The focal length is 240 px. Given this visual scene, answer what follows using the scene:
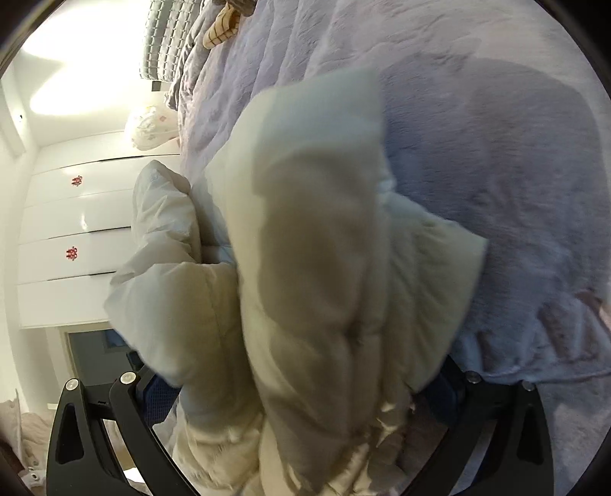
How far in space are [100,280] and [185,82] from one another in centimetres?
159.7

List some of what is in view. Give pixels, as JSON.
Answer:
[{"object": "blanket", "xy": [496, 190]}, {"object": "grey checked pillow", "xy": [168, 34]}, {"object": "sleeve", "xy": [164, 229]}]

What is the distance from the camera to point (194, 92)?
88.2 cm

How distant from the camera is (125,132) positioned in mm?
1595

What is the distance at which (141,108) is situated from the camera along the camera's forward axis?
1.383 metres

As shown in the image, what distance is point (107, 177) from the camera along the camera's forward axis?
58.96 inches

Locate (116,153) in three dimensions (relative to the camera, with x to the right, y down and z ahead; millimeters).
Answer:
(-1782, -1002, 1551)

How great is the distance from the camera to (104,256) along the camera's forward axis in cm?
142.7

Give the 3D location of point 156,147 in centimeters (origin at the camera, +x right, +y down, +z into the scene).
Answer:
(-141.1, -106.8, 176.9)

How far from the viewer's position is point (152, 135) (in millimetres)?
1556

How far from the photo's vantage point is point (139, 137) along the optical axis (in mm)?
1480

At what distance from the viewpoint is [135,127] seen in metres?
1.421
